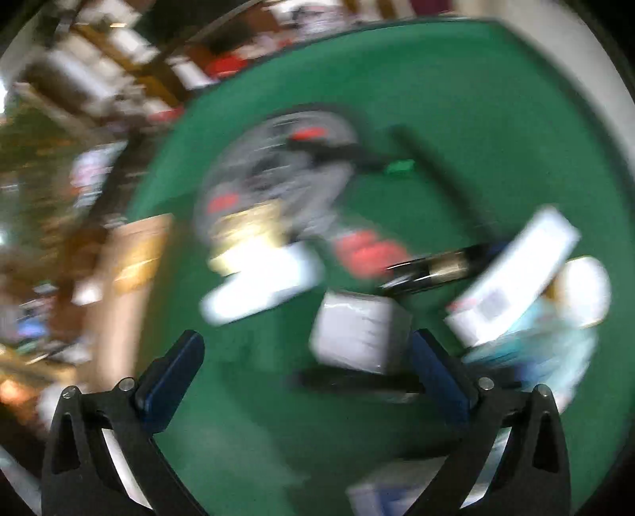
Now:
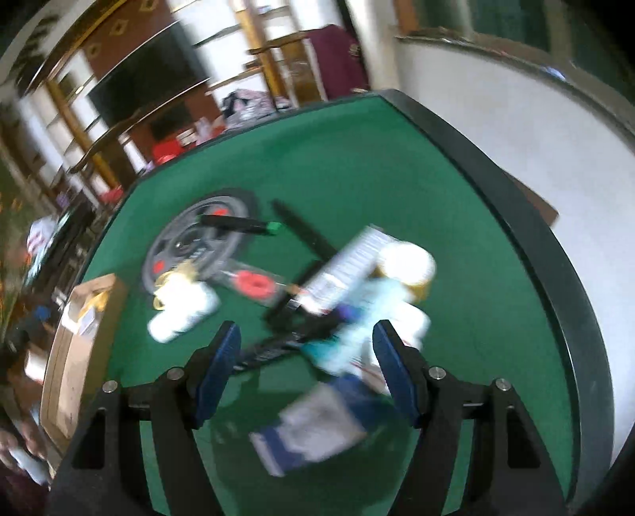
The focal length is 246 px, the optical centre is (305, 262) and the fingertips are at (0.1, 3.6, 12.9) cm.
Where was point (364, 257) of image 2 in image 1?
[546, 261]
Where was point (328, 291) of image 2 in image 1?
[498, 310]
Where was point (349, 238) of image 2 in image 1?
[518, 213]
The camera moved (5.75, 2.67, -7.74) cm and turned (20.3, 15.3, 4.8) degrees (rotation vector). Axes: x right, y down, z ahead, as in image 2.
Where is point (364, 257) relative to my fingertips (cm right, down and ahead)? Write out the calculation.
Same point in image 1: (546, 261)
Lens distortion: too large to triangulate
Depth ~ 19.0 cm
Right of the camera = (x - centre x) * depth / focal length = (364 - 305) * 19.0 / 246 = 4.6 cm
Down from the camera = (y - centre y) * depth / focal length = (257 - 262) * 19.0 / 246 = -0.4 cm
Offset = (right, down, depth) - fingertips = (4.6, -0.4, 19.0) - (0.1, 3.6, 12.9) = (4.5, -4.0, 6.1) cm
Between the fingers? no
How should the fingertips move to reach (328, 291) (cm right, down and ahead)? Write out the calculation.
Same point in image 1: (498, 310)
Lens distortion: too large to triangulate
Depth ~ 18.3 cm
Right of the camera = (x - centre x) * depth / focal length = (328 - 305) * 18.3 / 246 = 1.7 cm
Down from the camera = (y - centre y) * depth / focal length = (291 - 262) * 18.3 / 246 = 2.2 cm
Offset = (right, down, depth) - fingertips = (1.7, 2.2, 18.3) - (0.1, 3.6, 12.9) = (1.6, -1.4, 5.4) cm
Between the fingers? no
